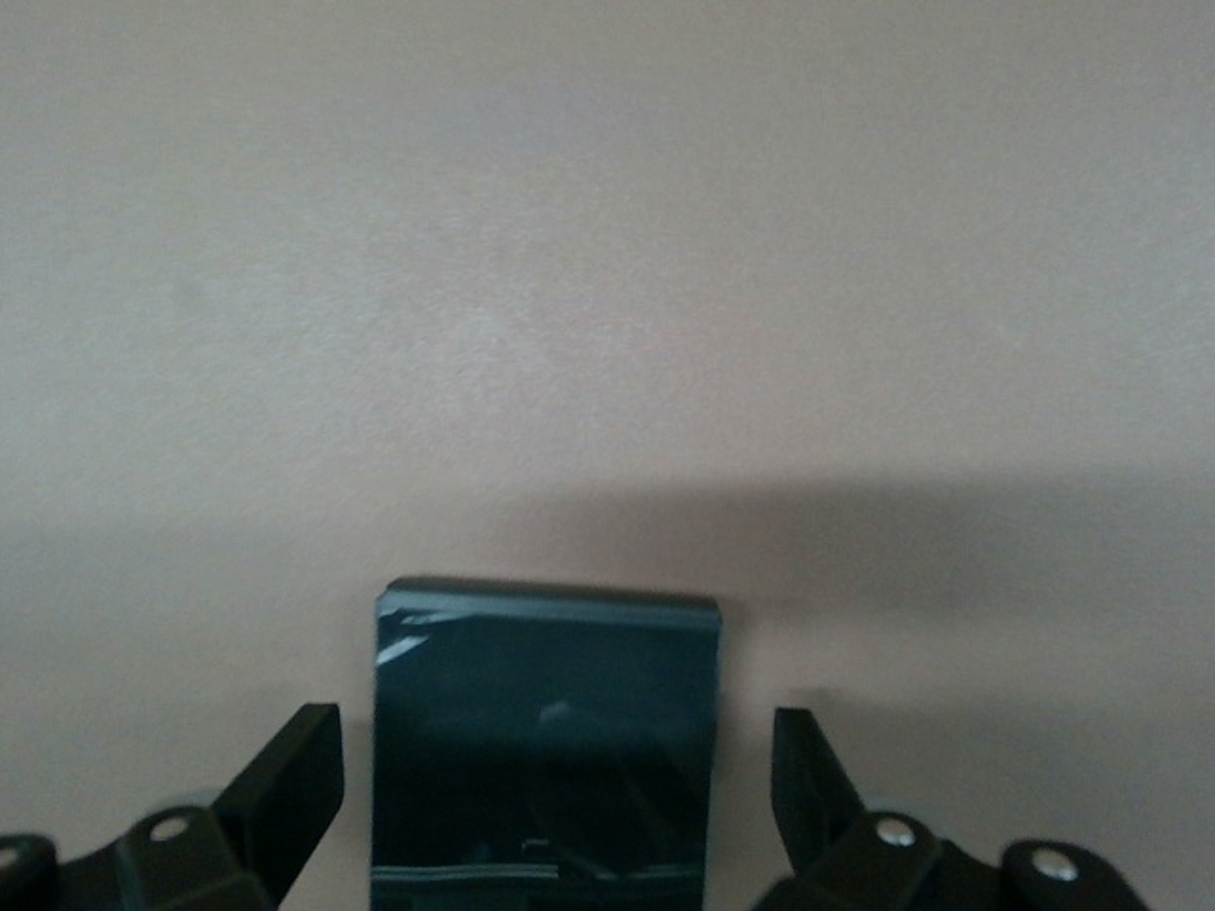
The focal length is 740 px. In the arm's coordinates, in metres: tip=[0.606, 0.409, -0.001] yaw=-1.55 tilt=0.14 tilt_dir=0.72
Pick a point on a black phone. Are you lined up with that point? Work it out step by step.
Black phone: at (545, 743)
Going straight down, the gripper lands at: (563, 725)
Error right in the picture: about -0.002 m
Error up in the picture: about 0.001 m
Picture right, in the arm's axes = (cos(yaw), sin(yaw)) = (cos(-1.55), sin(-1.55)) = (0.021, -1.000)
Picture up, in the arm's axes = (-sin(yaw), cos(yaw)) = (1.000, 0.021)
Move = error right * picture right + error up * picture up = -0.002 * (0.021, -1.000) + 0.001 * (1.000, 0.021) = (0.001, 0.002) m
New position = tip + move = (0.606, 0.409) + (0.001, 0.002) = (0.607, 0.411) m
Distance to move = sqrt(0.001^2 + 0.002^2) = 0.002 m
Lined up (within 0.02 m)? 0.002 < 0.02, so yes
